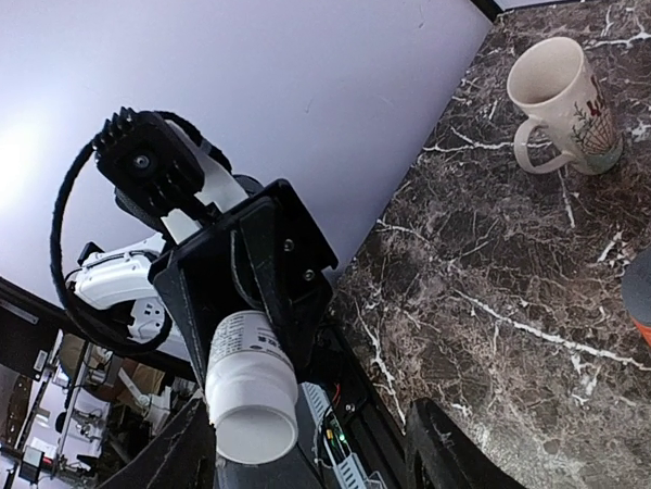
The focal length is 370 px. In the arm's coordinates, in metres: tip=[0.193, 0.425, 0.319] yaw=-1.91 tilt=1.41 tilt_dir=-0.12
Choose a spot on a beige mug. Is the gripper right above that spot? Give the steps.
Beige mug: at (561, 100)
Going straight down, the gripper lands at: (595, 450)
Offset right in the image ~ 0.144 m (as if seen from straight overhead; perspective puts the point's pixel left of the landing spot)
Offset up in the image ~ 0.238 m
Image right, in the arm's axes = (cos(yaw), sin(yaw)) = (cos(-1.91), sin(-1.91)) = (-0.333, -0.943)
Image up, in the arm's axes = (-sin(yaw), cos(yaw)) = (0.943, -0.333)
Move = offset right * image right + offset up * image up = 0.144 * (-0.333, -0.943) + 0.238 * (0.943, -0.333) = (0.176, -0.215) m
New position = tip + move = (0.193, 0.425) + (0.176, -0.215) = (0.369, 0.210) m
Distance to move = sqrt(0.176**2 + (-0.215)**2) = 0.278 m
Lined up (within 0.02 m)? 0.278 >= 0.02, so no
